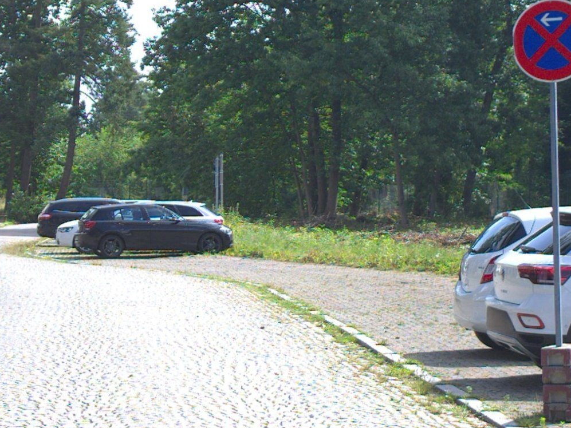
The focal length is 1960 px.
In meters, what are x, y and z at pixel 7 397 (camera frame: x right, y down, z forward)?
(-2.10, 1.38, 14.81)

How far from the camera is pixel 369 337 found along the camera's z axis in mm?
22199

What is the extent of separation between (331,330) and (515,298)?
681cm

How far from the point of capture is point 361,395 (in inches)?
622

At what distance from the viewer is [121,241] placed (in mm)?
52132

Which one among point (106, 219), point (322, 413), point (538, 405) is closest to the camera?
point (322, 413)

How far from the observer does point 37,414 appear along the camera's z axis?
13.6m

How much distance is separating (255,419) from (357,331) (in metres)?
9.32

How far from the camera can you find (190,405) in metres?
14.6

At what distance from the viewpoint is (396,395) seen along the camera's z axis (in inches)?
635

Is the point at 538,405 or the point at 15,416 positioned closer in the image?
the point at 15,416

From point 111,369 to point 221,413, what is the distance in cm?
343

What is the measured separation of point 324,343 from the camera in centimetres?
2132

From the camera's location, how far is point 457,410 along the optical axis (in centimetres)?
1536

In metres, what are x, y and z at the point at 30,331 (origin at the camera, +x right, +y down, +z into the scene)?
(-2.82, 1.30, 21.64)

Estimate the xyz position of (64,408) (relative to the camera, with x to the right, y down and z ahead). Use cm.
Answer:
(-158, 138, 1397)

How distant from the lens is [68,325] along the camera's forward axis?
22.7 m

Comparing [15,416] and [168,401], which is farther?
[168,401]

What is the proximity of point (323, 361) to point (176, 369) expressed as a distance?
2.19 m

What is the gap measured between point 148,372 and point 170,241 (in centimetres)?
3556

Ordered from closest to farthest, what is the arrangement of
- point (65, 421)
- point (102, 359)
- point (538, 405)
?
point (65, 421) < point (538, 405) < point (102, 359)

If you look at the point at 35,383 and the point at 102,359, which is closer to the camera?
the point at 35,383

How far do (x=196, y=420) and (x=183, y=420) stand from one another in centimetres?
9
